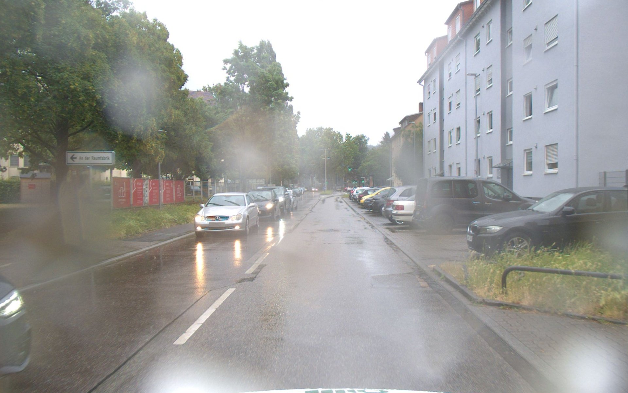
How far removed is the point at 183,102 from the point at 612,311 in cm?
3468

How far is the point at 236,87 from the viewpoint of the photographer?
37.9 metres

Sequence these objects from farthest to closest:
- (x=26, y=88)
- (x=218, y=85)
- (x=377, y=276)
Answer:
(x=218, y=85), (x=26, y=88), (x=377, y=276)

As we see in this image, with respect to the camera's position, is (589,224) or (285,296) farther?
(589,224)

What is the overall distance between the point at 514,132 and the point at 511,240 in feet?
68.0

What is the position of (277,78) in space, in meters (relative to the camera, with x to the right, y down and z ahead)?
(-3.01, -7.88, 38.07)

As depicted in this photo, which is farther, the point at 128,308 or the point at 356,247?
the point at 128,308

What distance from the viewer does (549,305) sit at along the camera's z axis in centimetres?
630

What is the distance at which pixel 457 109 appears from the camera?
42.5 m

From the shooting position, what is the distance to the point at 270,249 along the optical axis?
12477 mm

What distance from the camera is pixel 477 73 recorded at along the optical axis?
3669 centimetres

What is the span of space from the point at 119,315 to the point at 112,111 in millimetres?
6637

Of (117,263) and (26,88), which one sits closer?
(26,88)

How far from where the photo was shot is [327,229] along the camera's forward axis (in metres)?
18.3

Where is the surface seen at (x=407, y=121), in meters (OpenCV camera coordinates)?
(12.98, -10.08, 78.07)

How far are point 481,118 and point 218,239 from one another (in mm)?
24413

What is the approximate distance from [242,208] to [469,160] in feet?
84.4

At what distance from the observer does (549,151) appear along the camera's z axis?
24.9 meters

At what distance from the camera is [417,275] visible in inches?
356

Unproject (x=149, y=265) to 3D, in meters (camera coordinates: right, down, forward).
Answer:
(-5.48, 2.22, 17.06)

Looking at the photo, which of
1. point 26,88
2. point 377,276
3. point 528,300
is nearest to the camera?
point 528,300

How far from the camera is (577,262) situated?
710 cm

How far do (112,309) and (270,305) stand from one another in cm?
1185
